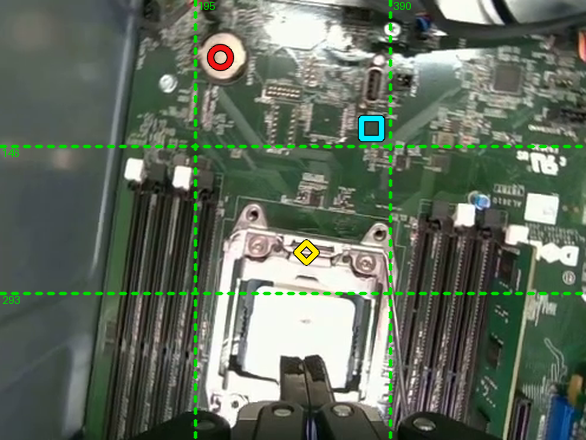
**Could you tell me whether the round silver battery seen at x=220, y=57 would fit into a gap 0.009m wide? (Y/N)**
N.

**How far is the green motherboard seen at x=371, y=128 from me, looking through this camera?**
0.203m from the camera.

